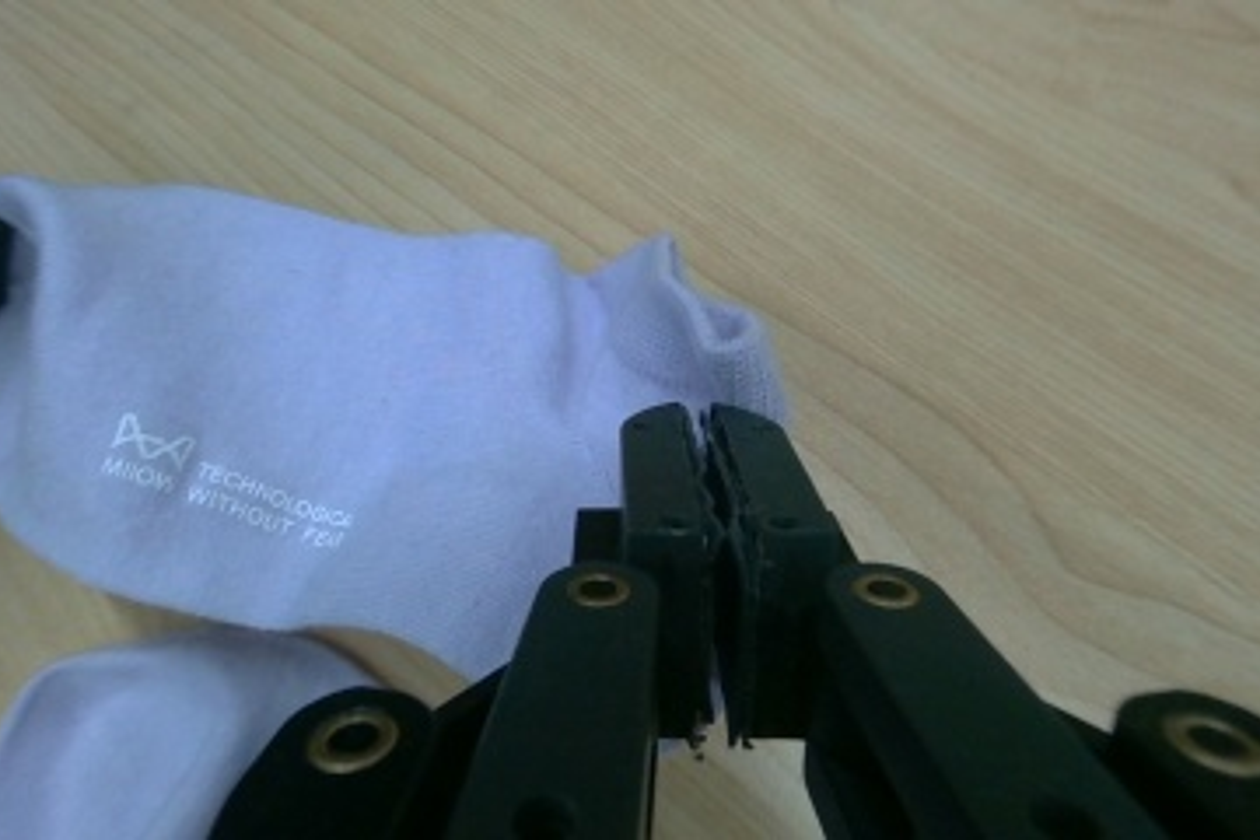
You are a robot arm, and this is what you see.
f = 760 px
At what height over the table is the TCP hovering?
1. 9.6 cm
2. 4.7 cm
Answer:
2
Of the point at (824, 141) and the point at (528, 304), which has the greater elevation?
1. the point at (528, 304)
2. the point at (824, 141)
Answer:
1
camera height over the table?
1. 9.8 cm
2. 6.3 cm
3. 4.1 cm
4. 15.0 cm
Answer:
4
